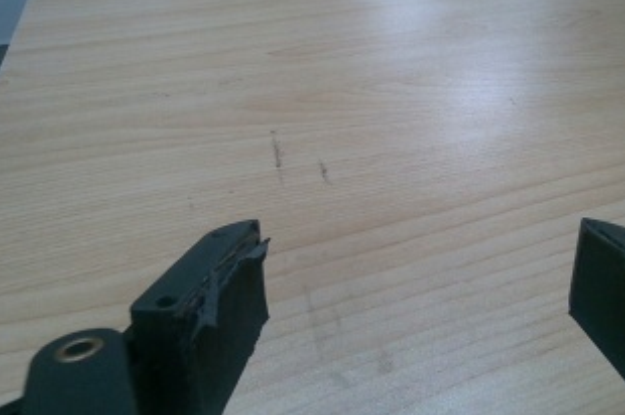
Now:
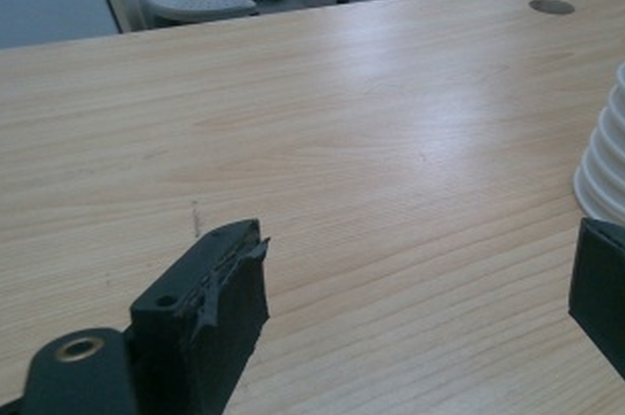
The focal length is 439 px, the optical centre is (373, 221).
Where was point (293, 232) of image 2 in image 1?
[378, 169]
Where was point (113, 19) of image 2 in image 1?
out of view
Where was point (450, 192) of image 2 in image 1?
[543, 139]
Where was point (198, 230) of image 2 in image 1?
[278, 161]
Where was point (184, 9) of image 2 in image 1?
out of view
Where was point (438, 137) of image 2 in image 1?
[527, 82]
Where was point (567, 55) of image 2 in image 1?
out of view
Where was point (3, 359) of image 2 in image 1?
[94, 272]
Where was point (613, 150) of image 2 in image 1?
out of view
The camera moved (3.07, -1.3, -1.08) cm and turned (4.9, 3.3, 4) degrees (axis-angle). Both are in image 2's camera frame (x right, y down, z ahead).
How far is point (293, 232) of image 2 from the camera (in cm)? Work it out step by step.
Match in image 1: (378, 169)
Lens distortion: small
With the camera's turn undone = (378, 169) rotated by (-4.9, -3.3, -4) degrees = (350, 207)
Disparity in x = 350 - 293 = 57 px
Pixels from centre = 350 - 373 = -23 px
Depth = (focal length × move right - pixels from centre × move ahead) / disparity = (439 × 3.07 - (-23) × (-1.08)) / 57 = (1347.73 - 24.84) / 57 = 1322.89 / 57 = 23.2 cm
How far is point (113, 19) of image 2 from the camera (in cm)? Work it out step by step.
Match in image 1: out of view, so can't triangulate
Depth by eye ≈ 126.1 cm
